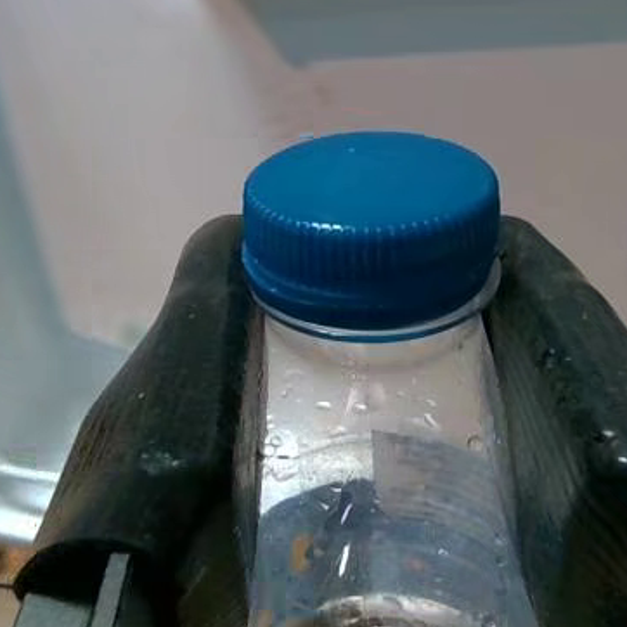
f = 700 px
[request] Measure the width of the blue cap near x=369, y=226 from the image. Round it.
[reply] about 3 cm
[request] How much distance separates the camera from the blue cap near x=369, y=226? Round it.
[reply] about 7 cm
